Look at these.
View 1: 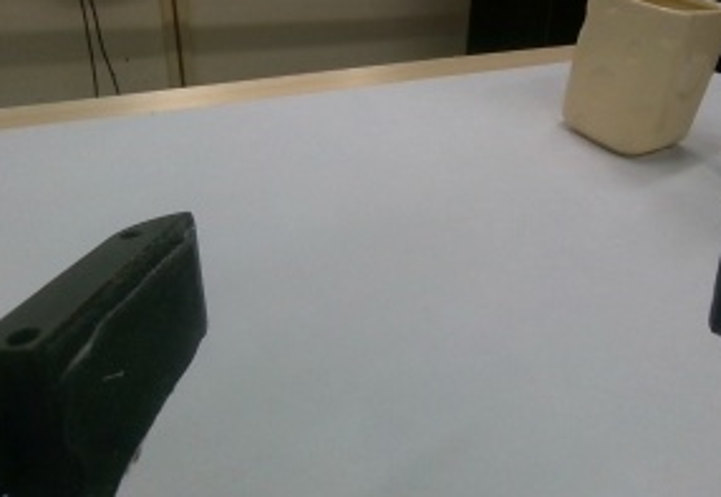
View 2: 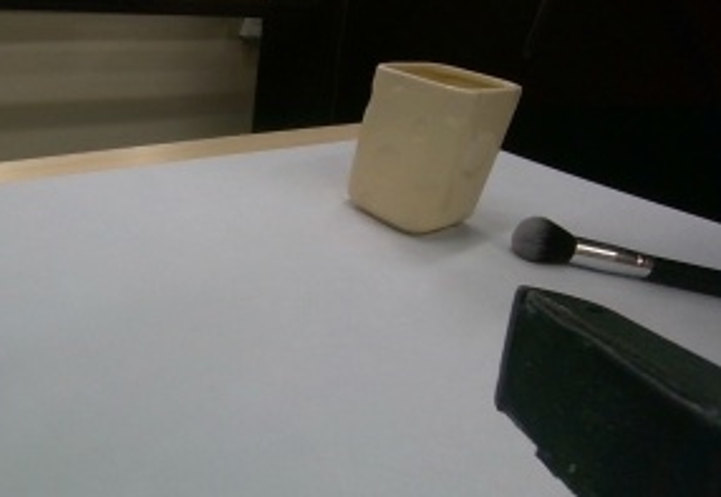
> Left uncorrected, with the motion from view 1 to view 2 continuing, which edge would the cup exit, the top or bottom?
bottom
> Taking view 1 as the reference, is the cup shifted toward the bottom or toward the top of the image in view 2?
toward the bottom
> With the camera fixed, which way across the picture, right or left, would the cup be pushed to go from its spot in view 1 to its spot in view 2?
left
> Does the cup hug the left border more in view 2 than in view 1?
yes
